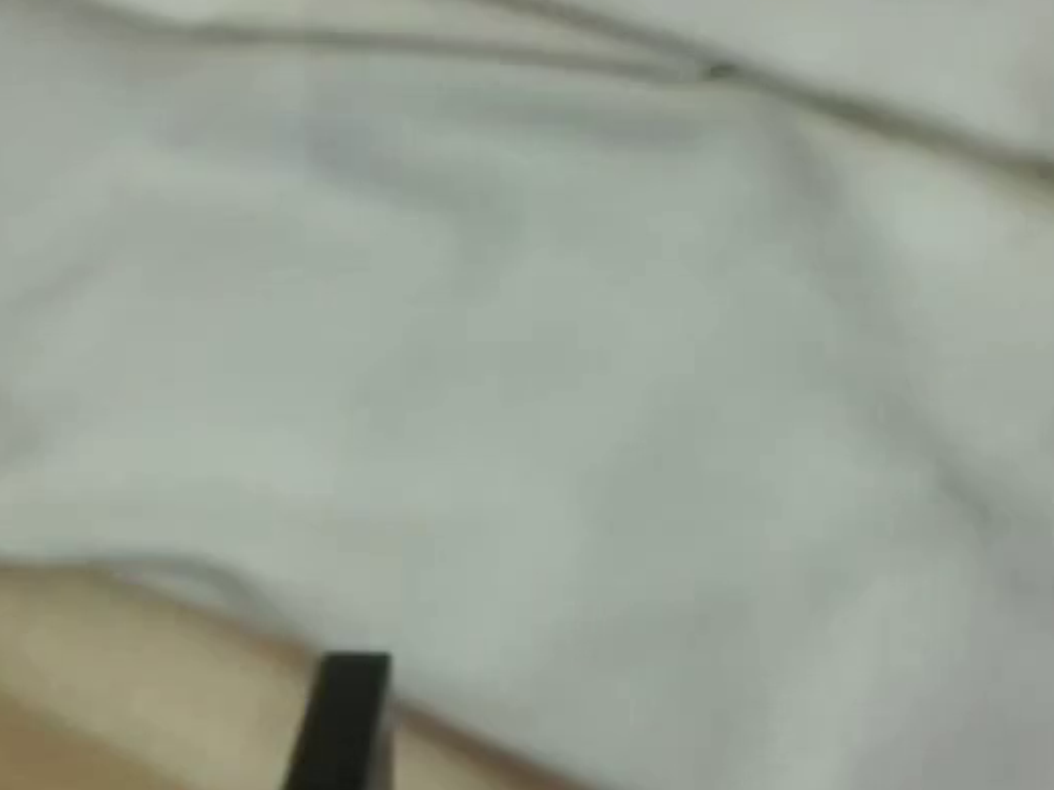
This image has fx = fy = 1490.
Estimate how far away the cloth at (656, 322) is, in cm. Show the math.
True size ≈ 10.9 cm
Endpoints: (512, 746), (741, 75)
Size in the image = √((741 − 512)² + (746 − 75)²) = 709 px
Depth = focal length × true size / size in the image = 1490 × 10.9 / 709 = 22.9 cm
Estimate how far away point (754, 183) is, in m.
0.22
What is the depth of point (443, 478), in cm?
23.3
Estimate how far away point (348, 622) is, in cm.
23.4
